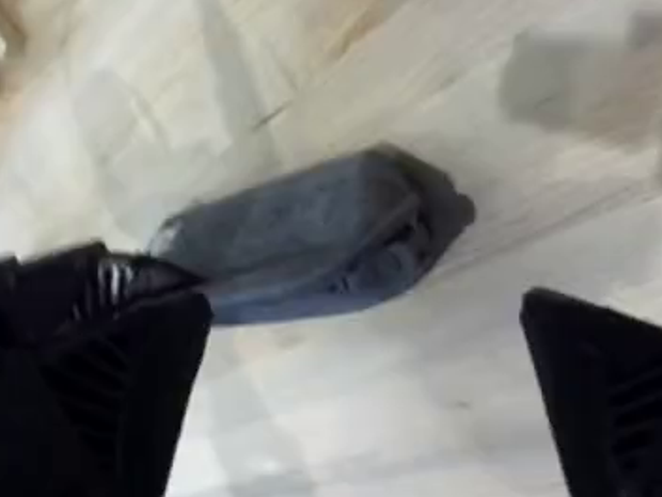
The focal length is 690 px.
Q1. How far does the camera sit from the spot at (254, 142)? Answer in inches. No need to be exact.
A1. 17in

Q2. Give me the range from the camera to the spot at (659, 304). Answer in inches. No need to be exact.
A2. 13in

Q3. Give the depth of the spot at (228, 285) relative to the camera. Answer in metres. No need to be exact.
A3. 0.36m

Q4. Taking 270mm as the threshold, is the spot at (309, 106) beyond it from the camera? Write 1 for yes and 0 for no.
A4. 1

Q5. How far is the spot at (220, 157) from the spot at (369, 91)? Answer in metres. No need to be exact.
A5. 0.13m

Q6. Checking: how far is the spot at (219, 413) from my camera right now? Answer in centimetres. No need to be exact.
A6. 57cm

